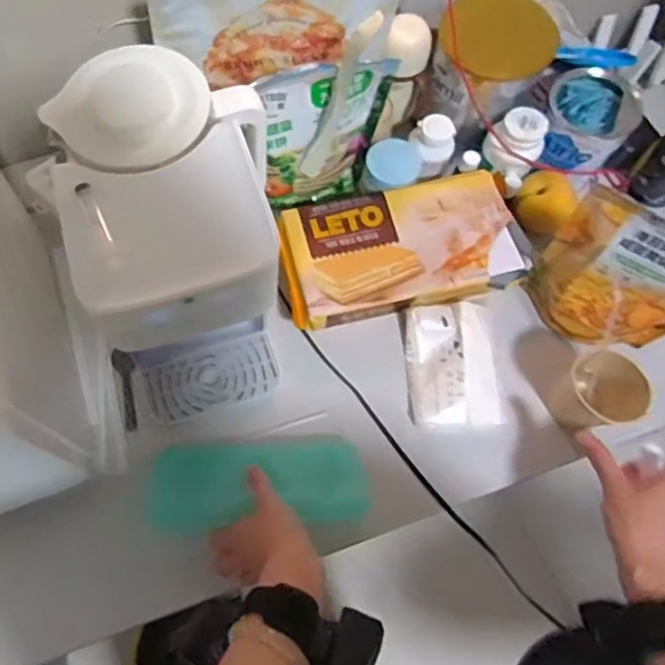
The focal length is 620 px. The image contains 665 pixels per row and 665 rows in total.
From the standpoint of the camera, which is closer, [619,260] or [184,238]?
[184,238]

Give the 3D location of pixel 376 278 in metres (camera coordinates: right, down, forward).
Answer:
(0.042, -0.063, 0.704)

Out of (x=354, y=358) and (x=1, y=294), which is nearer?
(x=1, y=294)

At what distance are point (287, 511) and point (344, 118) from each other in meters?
0.419

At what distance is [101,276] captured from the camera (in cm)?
42.5

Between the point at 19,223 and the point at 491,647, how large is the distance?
3.734ft

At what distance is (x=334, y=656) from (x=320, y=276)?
369 mm

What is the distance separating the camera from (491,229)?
73.8cm

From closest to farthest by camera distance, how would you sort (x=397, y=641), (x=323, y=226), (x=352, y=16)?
1. (x=352, y=16)
2. (x=323, y=226)
3. (x=397, y=641)

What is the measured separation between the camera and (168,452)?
61.5 centimetres

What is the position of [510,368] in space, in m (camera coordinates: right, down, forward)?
(0.187, 0.034, 0.736)

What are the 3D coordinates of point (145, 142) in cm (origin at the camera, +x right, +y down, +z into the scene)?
(-15.6, -15.9, 48.4)

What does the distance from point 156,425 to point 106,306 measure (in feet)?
0.913

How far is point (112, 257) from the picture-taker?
0.431 metres

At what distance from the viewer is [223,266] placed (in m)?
0.445

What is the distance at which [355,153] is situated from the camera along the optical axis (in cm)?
74.8

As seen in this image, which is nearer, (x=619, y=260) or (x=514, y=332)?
(x=619, y=260)

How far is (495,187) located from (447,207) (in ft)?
0.208

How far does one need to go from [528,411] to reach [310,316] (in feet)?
0.860

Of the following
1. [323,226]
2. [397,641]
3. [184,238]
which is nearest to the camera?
[184,238]

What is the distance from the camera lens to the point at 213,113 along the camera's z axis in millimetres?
521

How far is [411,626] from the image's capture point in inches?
49.70

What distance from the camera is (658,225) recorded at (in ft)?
2.026
